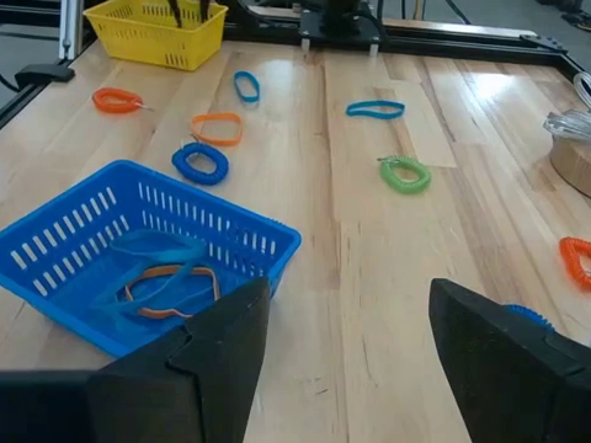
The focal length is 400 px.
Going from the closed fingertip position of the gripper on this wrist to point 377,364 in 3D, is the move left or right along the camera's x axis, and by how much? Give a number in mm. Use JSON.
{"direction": "right", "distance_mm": 35}

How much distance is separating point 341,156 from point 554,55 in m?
0.479

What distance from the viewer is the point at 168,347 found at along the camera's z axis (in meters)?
0.066

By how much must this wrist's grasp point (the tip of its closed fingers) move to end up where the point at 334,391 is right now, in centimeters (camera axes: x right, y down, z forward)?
(0.6, 8.2, 12.5)

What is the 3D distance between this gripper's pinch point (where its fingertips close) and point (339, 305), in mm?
176

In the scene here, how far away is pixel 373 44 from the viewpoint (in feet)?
1.984

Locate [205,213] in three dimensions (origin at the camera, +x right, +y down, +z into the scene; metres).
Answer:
(-0.061, -0.005, 0.277)

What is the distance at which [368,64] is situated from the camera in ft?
1.937

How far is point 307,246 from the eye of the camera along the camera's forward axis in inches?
12.51

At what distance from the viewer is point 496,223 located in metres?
0.348

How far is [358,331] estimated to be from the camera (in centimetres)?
26.3

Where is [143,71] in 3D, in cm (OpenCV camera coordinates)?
(-19.6, -19.4, 52.8)

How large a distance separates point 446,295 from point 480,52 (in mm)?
665

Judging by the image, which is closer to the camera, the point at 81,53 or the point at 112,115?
the point at 112,115

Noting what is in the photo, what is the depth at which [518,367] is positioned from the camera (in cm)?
6.5

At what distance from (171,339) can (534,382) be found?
6.0 cm

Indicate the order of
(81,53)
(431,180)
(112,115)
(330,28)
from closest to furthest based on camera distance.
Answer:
(431,180) < (112,115) < (81,53) < (330,28)

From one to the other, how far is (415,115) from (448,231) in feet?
0.671

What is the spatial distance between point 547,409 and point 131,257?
0.284m

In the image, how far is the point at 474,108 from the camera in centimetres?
50.8

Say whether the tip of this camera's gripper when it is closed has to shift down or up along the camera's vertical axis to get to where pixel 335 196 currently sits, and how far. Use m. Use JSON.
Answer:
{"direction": "up", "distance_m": 0.042}

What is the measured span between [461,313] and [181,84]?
19.64 inches

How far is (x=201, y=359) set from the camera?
62mm

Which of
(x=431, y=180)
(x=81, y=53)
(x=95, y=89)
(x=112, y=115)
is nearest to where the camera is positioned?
(x=431, y=180)

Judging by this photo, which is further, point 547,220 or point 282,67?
point 282,67

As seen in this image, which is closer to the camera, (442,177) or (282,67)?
(442,177)

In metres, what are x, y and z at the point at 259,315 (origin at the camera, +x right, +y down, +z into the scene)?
(-0.008, 0.021, 0.091)
